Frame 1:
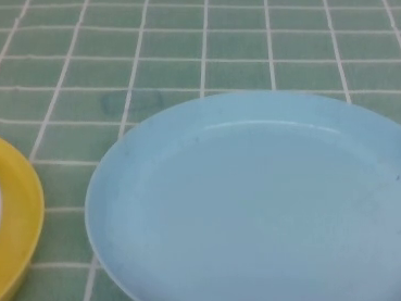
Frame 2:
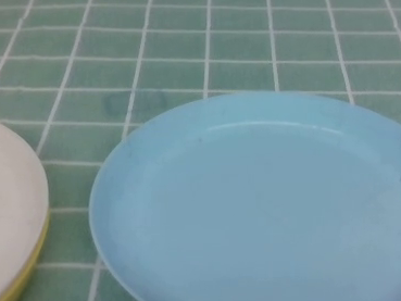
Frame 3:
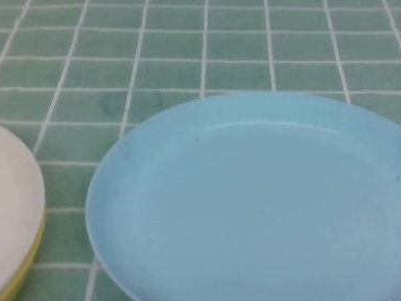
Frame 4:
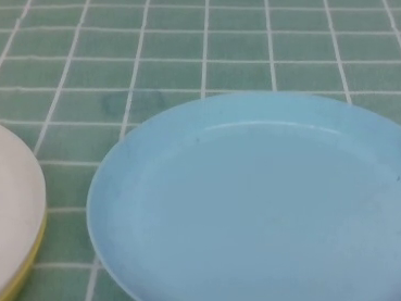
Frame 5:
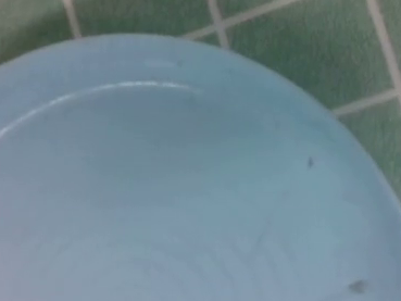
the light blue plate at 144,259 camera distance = 24 cm
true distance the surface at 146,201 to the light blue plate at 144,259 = 2 cm
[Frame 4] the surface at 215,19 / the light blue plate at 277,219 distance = 21 cm
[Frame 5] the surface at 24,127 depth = 25 cm
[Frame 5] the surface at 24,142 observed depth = 25 cm
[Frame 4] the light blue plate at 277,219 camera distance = 34 cm
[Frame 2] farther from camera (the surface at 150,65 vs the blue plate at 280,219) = The surface at 150,65
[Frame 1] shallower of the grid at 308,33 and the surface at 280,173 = The surface at 280,173
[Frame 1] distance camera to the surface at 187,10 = 51 cm
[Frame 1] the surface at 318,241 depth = 33 cm
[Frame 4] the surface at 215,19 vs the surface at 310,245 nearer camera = The surface at 310,245
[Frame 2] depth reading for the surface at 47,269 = 32 cm
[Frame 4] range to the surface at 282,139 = 39 cm
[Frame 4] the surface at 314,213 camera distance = 34 cm
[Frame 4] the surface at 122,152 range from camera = 36 cm
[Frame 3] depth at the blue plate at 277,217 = 34 cm
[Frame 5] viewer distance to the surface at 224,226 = 24 cm
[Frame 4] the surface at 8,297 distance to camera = 29 cm
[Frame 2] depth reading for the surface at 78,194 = 36 cm
